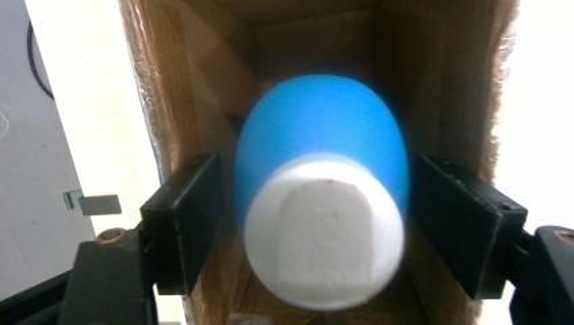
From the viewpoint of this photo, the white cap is 2.1 in away.
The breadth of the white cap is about 1.2 in.
